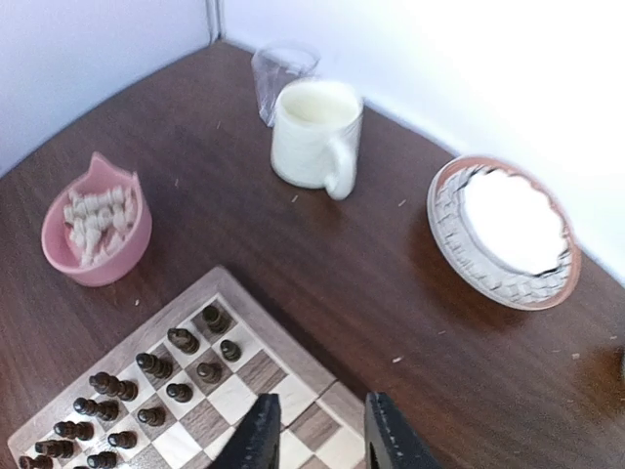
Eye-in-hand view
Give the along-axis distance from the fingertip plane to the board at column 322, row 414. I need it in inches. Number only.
3.5
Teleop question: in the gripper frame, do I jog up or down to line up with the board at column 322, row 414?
down
